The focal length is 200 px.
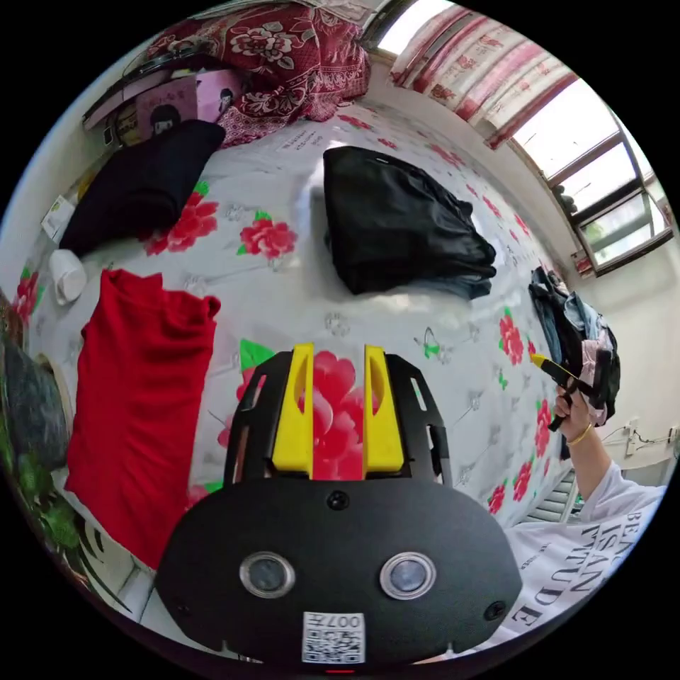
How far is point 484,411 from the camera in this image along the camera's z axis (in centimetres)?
30.2

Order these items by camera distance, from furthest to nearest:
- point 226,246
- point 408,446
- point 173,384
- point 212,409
1. point 226,246
2. point 212,409
3. point 173,384
4. point 408,446

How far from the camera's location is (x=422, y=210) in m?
0.237

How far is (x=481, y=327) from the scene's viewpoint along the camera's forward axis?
0.347 m

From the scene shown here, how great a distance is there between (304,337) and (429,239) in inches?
8.23

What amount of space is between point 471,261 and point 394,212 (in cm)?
16.4

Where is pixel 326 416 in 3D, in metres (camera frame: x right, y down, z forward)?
(-0.017, 0.079, 0.210)

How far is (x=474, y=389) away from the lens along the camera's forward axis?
0.301 m

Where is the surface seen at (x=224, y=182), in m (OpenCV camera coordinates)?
(-0.194, -0.270, 0.229)

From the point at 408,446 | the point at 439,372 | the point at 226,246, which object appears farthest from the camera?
the point at 439,372

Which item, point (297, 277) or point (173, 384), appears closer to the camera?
point (173, 384)

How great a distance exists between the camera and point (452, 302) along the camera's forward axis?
32.8 centimetres

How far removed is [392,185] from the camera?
0.236m

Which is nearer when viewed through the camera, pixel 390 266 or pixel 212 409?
pixel 212 409

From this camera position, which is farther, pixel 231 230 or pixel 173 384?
pixel 231 230

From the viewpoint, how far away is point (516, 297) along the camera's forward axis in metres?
0.459

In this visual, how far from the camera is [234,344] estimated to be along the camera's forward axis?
19.4 cm

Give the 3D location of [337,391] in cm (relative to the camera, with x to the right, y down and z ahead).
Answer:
(-0.5, 5.2, 22.1)

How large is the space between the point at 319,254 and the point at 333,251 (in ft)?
0.124

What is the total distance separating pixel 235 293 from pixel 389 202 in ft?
0.770

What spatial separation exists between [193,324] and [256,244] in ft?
0.449

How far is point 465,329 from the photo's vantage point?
0.325 meters

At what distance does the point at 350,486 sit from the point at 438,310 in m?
0.319
